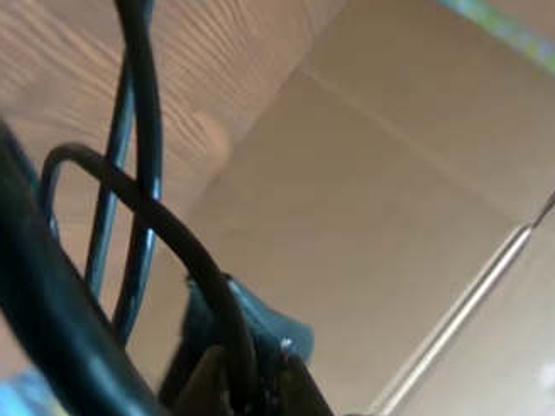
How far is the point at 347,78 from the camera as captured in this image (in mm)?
881

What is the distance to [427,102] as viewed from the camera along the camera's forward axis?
86.2 centimetres

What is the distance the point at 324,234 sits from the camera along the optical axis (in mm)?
882

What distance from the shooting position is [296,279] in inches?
34.90

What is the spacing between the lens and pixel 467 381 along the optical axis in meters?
0.850

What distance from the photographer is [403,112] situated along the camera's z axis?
34.16 inches

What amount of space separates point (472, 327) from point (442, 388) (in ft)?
0.340

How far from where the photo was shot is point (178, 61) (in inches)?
21.51

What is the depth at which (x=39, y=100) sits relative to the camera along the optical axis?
40.3 cm

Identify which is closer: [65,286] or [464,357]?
[65,286]

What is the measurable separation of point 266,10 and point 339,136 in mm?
284

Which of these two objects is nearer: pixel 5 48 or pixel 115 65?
pixel 5 48

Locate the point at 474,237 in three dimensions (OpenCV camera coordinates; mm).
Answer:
(300, 44, 850)

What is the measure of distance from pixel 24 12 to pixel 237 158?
579 mm

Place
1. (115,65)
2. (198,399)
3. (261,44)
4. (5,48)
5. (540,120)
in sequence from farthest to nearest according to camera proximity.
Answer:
(540,120)
(261,44)
(115,65)
(5,48)
(198,399)

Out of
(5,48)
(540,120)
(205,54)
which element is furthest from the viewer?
(540,120)

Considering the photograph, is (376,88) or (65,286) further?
(376,88)

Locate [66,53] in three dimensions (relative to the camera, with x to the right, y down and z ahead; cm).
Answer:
(-15.5, -11.4, 39.4)

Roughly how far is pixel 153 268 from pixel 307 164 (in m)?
0.304

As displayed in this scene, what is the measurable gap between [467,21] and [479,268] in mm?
385

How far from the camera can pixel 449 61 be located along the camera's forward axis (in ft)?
2.821

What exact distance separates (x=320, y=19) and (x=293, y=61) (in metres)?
0.076

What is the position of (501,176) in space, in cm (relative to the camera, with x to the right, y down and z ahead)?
(34.1, -4.8, 84.5)
